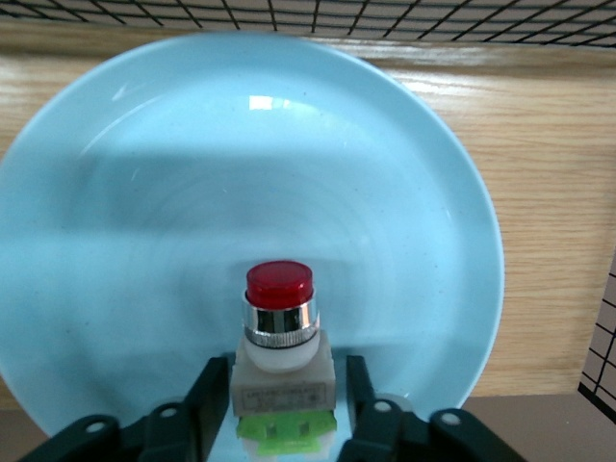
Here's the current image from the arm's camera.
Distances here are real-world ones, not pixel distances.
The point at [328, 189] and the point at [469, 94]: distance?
6.5 cm
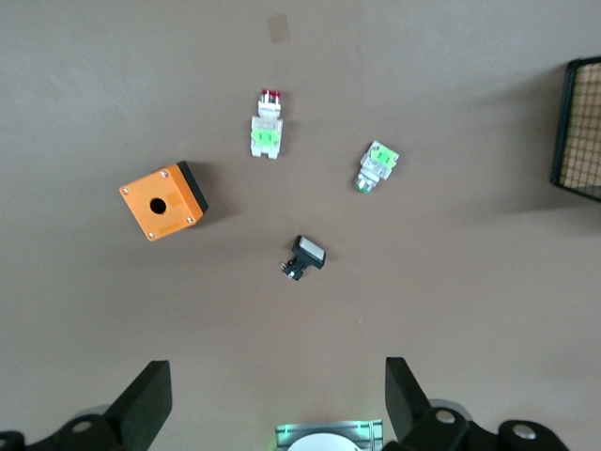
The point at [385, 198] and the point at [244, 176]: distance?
19.8 cm
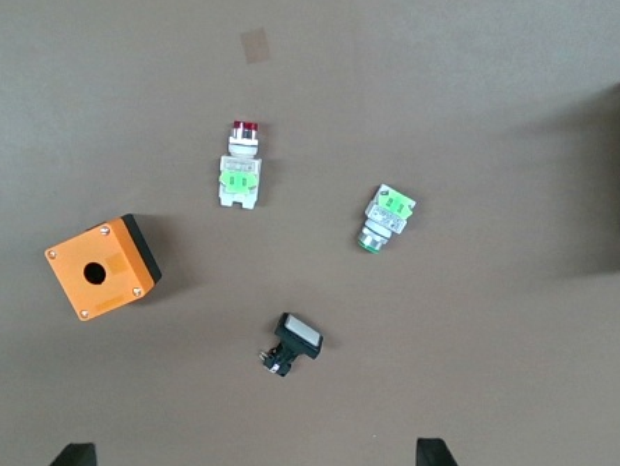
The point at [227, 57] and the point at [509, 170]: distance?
29.7 cm
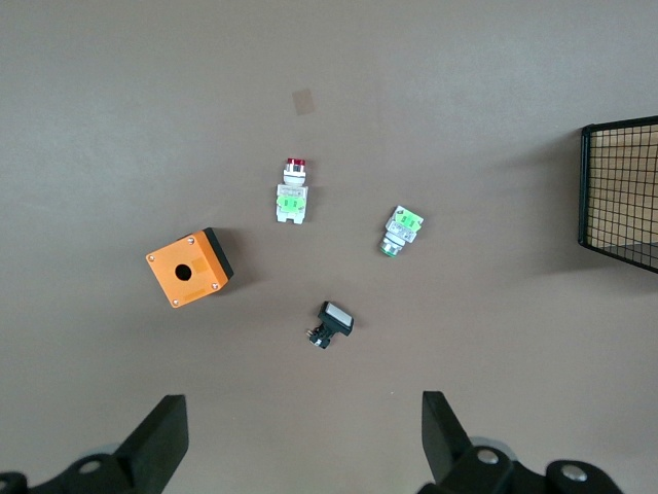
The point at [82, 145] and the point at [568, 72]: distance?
63.3 cm
